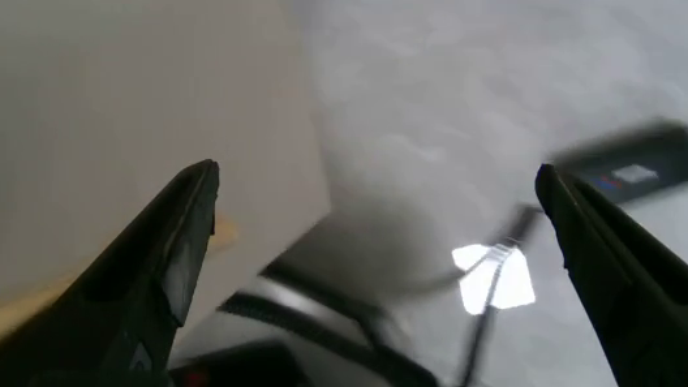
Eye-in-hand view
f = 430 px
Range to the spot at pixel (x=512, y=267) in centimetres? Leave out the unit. 75.0
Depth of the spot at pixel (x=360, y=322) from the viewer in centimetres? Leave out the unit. 55.4
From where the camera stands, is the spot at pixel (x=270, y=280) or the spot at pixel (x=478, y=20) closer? spot at pixel (x=270, y=280)
